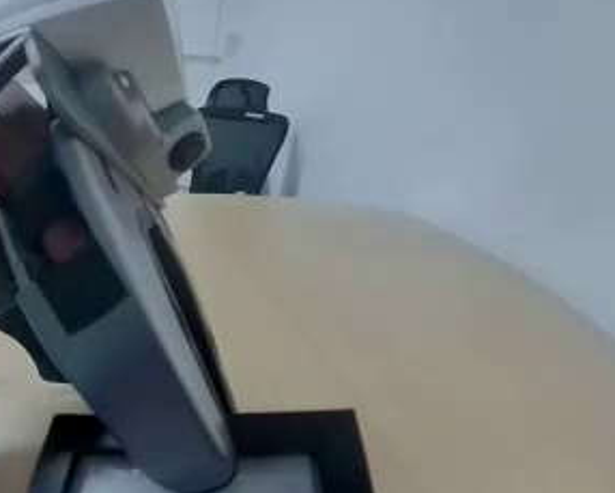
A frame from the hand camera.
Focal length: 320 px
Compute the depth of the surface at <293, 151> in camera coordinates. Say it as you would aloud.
One hundred fifty-eight centimetres.
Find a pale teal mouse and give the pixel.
Pale teal mouse not found.
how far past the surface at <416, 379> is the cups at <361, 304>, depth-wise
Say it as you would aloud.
Not in the image.
